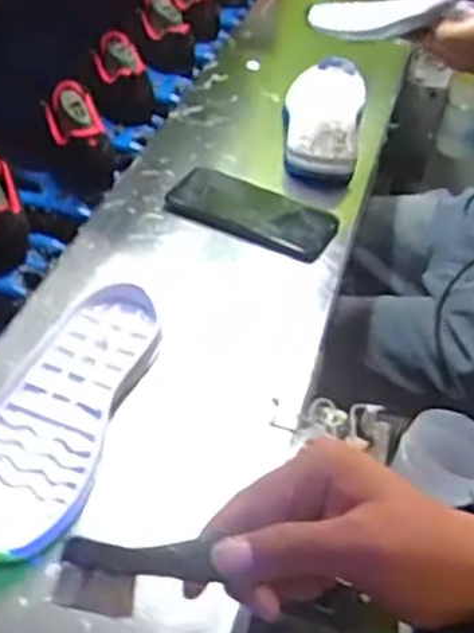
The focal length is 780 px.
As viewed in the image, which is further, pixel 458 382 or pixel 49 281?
pixel 458 382

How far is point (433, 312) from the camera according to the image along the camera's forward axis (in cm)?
85.6

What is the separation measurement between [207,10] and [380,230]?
409 millimetres

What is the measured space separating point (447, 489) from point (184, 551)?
29.7cm

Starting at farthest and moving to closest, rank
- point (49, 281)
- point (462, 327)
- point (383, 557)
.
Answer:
point (462, 327), point (49, 281), point (383, 557)

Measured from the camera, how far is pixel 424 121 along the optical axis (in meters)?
1.18

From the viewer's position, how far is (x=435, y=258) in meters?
0.99

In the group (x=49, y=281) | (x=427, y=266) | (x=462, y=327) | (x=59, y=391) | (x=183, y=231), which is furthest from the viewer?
(x=427, y=266)

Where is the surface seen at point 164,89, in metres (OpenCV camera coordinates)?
(-0.094, -0.294, 0.996)

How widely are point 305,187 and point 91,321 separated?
0.30 meters

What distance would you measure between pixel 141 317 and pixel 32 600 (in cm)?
23.8

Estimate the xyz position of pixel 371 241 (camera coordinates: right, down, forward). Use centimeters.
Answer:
(17.5, -9.9, 102.4)

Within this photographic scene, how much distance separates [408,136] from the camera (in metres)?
1.22

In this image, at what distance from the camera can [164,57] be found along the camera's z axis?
1.03 m

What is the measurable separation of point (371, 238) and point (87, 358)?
0.54 meters

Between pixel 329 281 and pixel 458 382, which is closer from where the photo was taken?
pixel 329 281

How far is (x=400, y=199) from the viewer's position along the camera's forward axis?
1.03 m

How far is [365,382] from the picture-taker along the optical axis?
865 mm

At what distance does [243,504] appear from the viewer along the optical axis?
0.36m

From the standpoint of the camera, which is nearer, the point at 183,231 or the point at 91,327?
the point at 91,327

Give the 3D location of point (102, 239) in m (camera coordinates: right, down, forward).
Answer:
(-0.122, -0.070, 0.701)

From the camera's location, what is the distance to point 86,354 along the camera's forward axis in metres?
0.58

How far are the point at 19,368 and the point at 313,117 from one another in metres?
0.48
